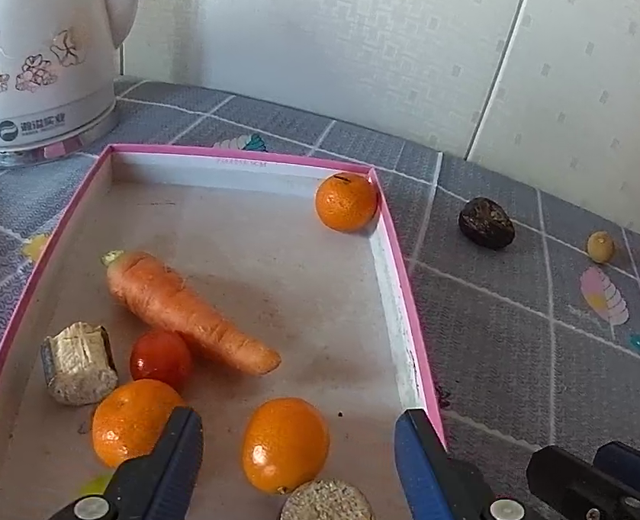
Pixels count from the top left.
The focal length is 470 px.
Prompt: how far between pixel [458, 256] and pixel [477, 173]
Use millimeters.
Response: Roughly 135 mm.

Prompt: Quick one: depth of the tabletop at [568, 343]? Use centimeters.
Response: Roughly 27.2 cm.

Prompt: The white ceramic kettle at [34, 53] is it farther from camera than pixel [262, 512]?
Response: Yes.

